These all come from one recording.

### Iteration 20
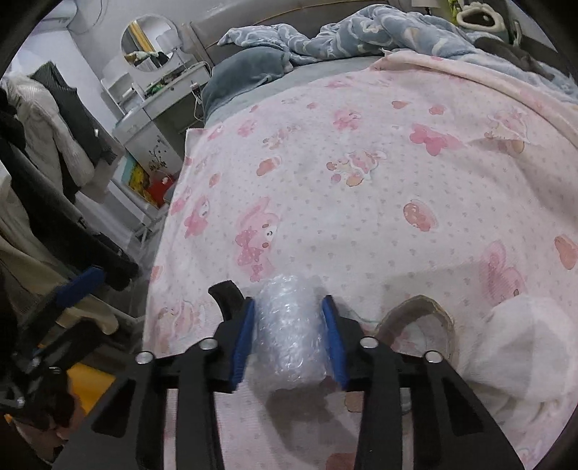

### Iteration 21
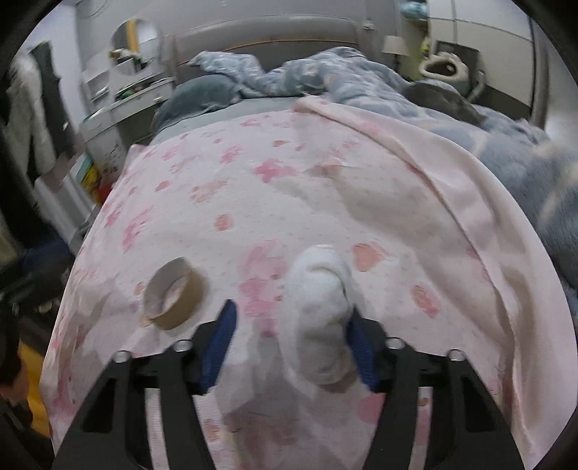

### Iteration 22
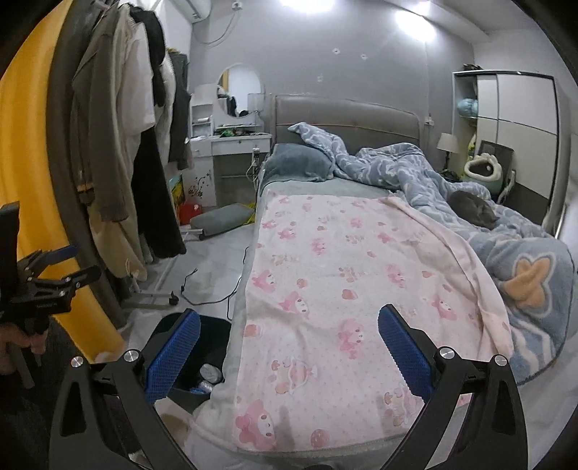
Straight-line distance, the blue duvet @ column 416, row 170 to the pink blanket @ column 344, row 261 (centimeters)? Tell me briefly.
approx 70.9 centimeters

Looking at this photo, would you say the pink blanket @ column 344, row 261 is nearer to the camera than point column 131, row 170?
yes

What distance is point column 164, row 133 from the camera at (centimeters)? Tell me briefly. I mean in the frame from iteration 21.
Close to 61.3 centimeters.

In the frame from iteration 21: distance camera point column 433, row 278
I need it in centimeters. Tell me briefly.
Approximately 14.1 centimeters.

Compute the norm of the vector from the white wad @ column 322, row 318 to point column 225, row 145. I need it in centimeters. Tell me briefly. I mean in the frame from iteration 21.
Estimated: 39.4 centimeters.

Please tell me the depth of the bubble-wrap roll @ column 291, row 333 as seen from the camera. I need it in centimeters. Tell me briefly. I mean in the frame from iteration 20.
Around 9.6 centimeters.

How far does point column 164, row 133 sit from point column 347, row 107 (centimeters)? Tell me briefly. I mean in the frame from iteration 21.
The distance is about 64.4 centimeters.

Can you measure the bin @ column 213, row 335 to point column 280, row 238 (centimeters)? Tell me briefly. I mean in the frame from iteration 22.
I get 32.1 centimeters.

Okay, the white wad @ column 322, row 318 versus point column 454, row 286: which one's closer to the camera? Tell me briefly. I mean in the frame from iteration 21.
Going with the white wad @ column 322, row 318.

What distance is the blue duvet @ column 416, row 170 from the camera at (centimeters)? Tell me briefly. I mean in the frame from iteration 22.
Close to 85.7 centimeters.

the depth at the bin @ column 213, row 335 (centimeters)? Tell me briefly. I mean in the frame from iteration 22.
It's about 55.0 centimeters away.

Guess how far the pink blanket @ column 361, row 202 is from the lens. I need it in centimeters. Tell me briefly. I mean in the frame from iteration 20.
I'd estimate 16.0 centimeters.

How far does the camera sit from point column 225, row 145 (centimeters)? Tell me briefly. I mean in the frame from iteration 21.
Somewhere near 38.5 centimeters.

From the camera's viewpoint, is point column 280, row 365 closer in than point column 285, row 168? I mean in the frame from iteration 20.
yes

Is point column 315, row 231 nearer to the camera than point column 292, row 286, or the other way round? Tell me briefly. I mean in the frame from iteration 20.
point column 292, row 286

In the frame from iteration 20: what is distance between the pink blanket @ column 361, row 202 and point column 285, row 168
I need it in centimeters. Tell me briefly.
That's roughly 9.9 centimeters.

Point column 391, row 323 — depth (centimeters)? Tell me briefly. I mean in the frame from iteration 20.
9.6 centimeters, roughly.

